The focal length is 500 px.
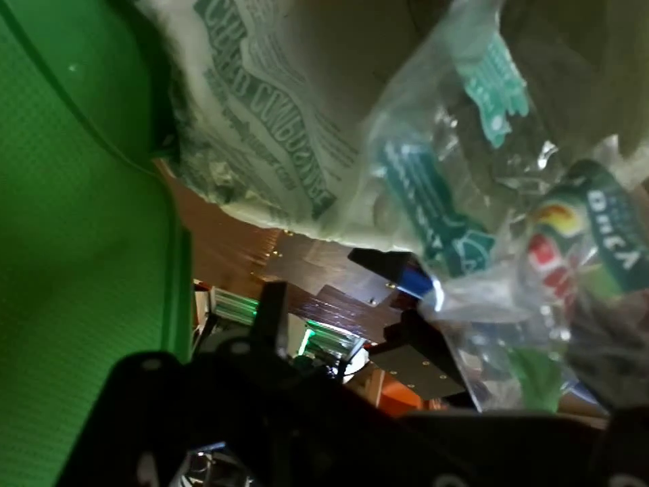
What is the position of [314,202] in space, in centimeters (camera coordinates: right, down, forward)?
(-0.5, -2.1, 25.8)

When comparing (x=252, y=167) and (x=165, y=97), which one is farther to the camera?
(x=252, y=167)

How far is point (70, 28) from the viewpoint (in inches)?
6.59

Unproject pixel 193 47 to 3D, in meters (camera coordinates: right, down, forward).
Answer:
(-0.049, -0.073, 0.186)

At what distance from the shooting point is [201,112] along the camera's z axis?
20.5cm

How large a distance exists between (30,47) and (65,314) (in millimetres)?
92

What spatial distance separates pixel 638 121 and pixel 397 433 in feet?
0.530

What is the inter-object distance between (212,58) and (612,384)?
17.5 cm

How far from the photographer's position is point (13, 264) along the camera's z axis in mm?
164

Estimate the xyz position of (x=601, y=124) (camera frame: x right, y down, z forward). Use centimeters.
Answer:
(11.2, -4.8, 20.1)

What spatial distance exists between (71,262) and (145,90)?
76 millimetres

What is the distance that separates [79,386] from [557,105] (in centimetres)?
23.3

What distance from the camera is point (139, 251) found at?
0.737 ft

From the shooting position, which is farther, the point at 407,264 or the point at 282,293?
the point at 407,264

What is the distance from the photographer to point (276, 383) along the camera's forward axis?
0.319 ft

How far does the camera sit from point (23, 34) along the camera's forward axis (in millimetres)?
154

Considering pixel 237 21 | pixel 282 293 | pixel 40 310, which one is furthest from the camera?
pixel 237 21

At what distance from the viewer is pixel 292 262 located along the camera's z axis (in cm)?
36.9

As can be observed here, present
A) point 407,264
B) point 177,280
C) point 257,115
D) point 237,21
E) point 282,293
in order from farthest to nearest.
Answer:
point 407,264 → point 177,280 → point 257,115 → point 237,21 → point 282,293

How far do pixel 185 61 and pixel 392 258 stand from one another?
0.568 ft

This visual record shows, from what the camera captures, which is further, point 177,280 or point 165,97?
point 177,280

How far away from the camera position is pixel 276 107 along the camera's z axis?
234 mm

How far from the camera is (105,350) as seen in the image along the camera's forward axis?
0.663ft
